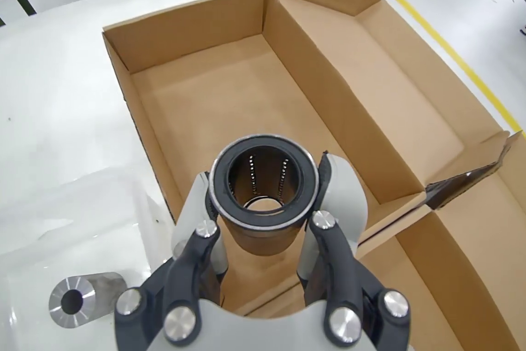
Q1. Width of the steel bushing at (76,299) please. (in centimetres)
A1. 3.7 centimetres

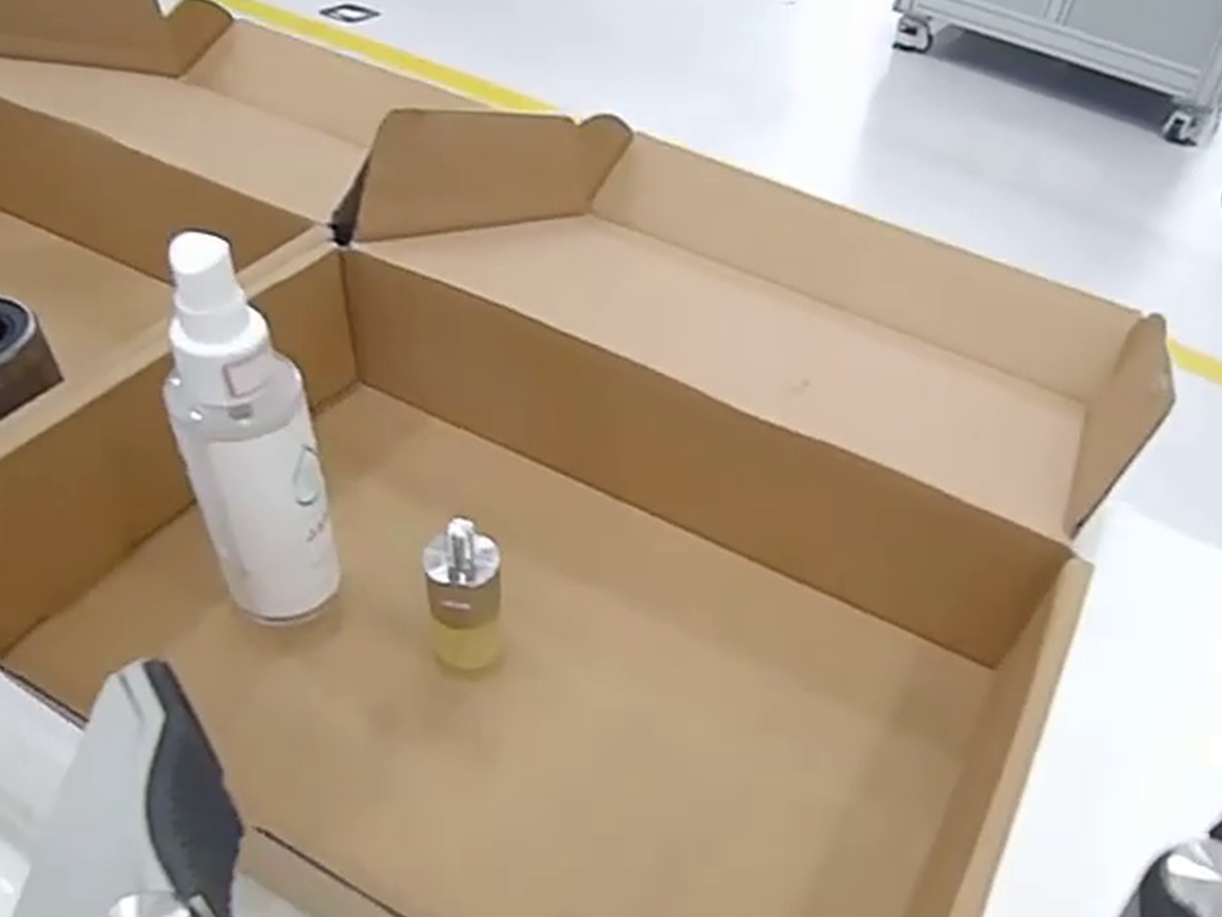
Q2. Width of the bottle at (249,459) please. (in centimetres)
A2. 4.1 centimetres

